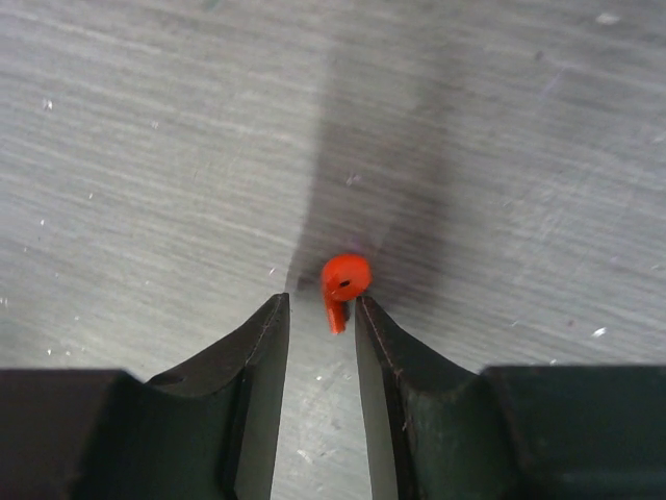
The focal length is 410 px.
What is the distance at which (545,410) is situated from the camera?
0.103 ft

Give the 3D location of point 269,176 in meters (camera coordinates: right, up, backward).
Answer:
(-0.020, 0.026, -0.138)

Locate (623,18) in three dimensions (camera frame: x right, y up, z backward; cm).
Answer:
(7.1, 5.6, -9.7)

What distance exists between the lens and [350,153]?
12.8cm

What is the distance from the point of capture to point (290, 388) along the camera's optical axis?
177 millimetres

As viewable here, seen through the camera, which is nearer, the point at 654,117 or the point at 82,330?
the point at 654,117

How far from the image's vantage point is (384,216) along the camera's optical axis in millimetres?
133

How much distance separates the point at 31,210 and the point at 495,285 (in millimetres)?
189

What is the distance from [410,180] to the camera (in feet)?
0.41

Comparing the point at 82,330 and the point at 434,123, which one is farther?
the point at 82,330

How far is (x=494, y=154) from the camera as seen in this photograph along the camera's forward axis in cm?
11.7

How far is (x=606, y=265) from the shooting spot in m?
0.12

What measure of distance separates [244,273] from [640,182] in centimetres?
13.0

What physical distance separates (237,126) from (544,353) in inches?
5.05

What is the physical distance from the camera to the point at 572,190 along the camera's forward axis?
0.12 meters

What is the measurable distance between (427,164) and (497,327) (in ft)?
0.20

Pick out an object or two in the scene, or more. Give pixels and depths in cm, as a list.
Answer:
- red earbud (343, 279): 14.0 cm

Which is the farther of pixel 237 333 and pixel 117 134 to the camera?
pixel 117 134
